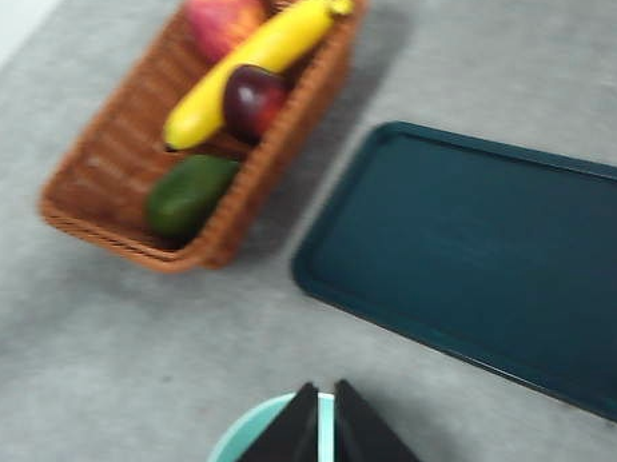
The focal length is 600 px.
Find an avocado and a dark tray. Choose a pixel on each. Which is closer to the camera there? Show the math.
Avocado: pixel (188, 195), depth ~ 45.7 cm
Dark tray: pixel (526, 263), depth ~ 40.1 cm
Compare the depths: 40.1 < 45.7
Answer: dark tray
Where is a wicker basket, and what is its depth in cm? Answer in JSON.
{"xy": [112, 166], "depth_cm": 54.3}
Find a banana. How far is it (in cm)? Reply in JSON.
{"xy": [249, 56], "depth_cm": 50.3}
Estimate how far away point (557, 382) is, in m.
0.356
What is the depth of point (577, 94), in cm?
45.5
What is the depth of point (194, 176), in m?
0.462
